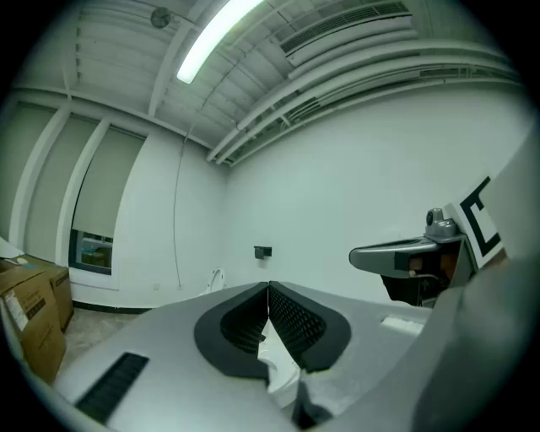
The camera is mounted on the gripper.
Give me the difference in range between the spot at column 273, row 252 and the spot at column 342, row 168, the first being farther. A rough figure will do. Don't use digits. Thirty centimetres.
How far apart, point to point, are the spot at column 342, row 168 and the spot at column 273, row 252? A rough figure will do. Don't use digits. One hundred ten centimetres.
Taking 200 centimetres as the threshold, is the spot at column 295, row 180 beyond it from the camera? No.
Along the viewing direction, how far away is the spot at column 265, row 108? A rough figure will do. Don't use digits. One hundred twenty-four centimetres.
